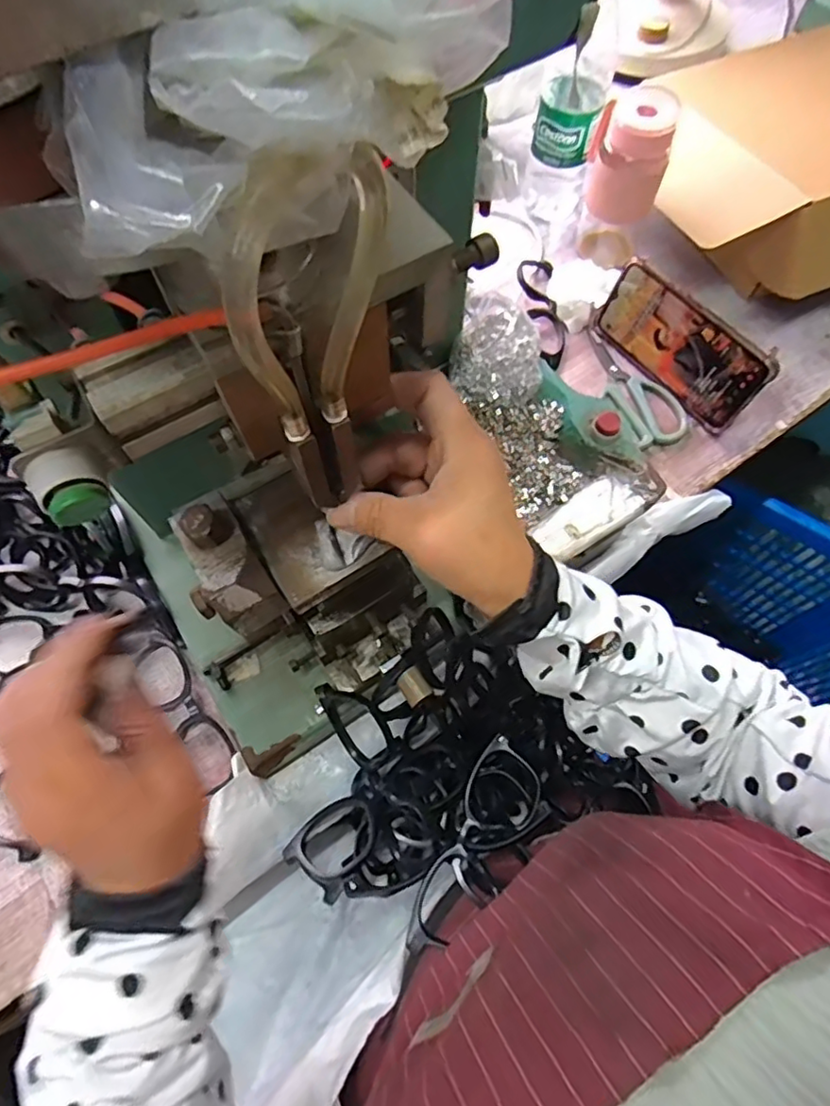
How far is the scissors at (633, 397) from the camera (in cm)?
56.4
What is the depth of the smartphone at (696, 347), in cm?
54.5
